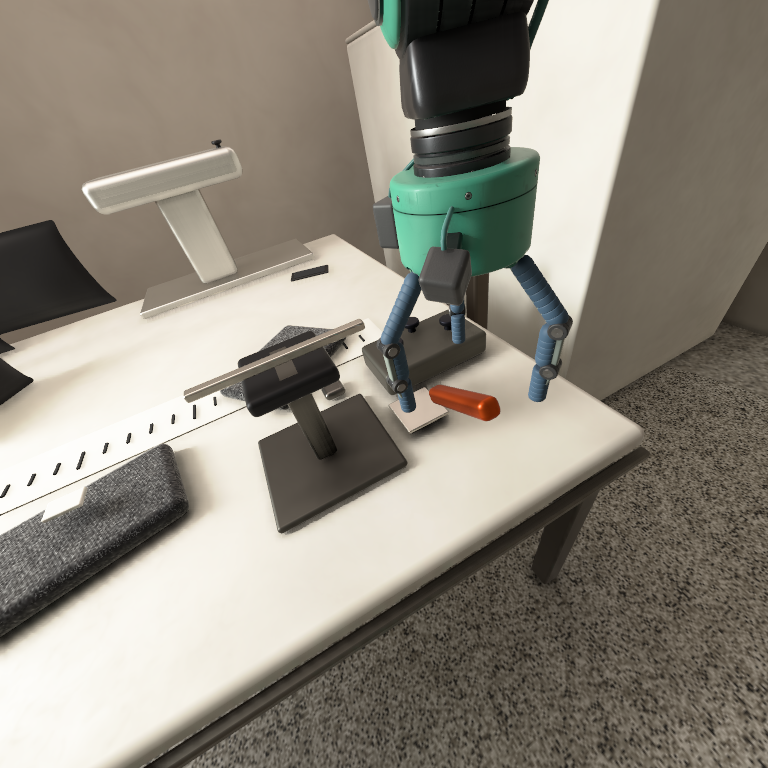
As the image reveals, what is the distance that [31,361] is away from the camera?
3.965 feet

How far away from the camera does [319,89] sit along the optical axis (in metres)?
2.117

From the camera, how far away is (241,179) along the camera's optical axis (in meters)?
2.194

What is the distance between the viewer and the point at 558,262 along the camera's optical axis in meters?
1.037

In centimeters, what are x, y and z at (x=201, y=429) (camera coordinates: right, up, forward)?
(-42.2, -10.5, 74.6)

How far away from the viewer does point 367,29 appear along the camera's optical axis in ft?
4.610

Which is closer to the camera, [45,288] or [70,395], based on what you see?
[70,395]

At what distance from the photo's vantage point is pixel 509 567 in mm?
1075

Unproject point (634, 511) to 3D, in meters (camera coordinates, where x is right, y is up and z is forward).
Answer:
(0.878, -0.447, 1.131)

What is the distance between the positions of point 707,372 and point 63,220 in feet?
11.754

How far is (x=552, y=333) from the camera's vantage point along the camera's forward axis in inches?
9.93

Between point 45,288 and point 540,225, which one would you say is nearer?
point 540,225

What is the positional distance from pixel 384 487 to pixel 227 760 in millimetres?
984

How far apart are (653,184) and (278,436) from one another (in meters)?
1.163

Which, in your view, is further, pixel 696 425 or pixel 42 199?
pixel 42 199

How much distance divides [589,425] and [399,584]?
41.3cm

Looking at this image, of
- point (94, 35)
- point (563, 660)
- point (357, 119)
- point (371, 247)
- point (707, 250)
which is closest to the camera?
point (563, 660)

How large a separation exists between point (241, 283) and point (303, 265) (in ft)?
0.907

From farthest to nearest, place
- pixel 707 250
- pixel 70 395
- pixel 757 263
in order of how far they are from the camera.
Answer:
pixel 757 263, pixel 707 250, pixel 70 395

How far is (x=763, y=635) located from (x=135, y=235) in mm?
3342

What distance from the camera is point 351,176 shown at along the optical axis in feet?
8.120

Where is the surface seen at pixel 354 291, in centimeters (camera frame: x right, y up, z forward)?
(-10.4, 32.7, 114.1)

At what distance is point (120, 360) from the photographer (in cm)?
108.0
